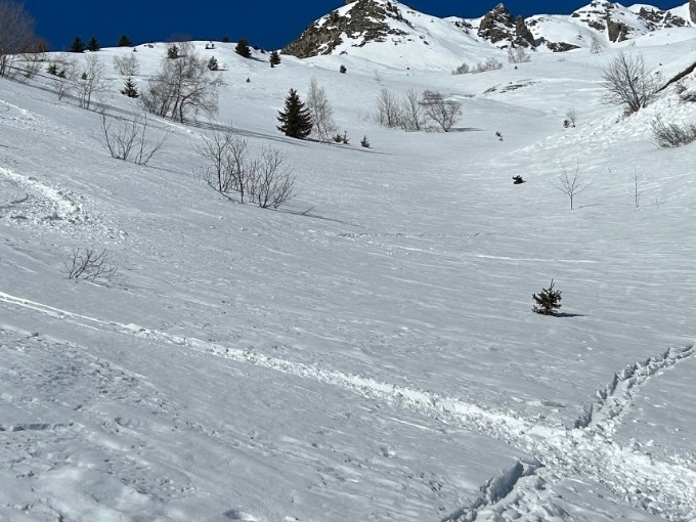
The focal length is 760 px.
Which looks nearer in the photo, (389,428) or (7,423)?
(7,423)

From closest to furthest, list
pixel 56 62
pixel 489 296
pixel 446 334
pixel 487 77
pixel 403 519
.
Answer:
1. pixel 403 519
2. pixel 446 334
3. pixel 489 296
4. pixel 56 62
5. pixel 487 77

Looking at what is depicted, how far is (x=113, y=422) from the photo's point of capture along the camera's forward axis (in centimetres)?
408

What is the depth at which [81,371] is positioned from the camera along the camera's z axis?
484cm

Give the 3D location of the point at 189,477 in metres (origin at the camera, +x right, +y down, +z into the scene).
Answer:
(-0.73, 0.97, 3.55)

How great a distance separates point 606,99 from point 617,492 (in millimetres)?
43578

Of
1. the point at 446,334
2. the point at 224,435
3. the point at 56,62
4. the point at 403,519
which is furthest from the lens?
the point at 56,62

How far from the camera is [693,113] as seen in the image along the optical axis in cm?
2806

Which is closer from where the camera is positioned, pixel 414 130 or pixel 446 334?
pixel 446 334

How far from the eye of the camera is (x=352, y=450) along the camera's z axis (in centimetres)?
420

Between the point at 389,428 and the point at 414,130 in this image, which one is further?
the point at 414,130

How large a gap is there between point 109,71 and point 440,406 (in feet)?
153

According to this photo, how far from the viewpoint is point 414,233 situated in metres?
14.9

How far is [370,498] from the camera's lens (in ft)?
11.8

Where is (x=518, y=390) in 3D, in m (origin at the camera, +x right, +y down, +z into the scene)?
(1.23, 0.92, 5.68)

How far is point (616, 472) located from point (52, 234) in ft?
25.0

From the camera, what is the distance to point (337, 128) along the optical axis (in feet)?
143

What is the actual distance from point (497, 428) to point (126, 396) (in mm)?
2268

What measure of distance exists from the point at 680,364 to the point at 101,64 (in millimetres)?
46829

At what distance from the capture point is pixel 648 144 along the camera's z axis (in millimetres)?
27941

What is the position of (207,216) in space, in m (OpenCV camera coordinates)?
(-2.52, -0.83, 13.46)

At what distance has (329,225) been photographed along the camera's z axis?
14.8 meters

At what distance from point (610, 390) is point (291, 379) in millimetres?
2445
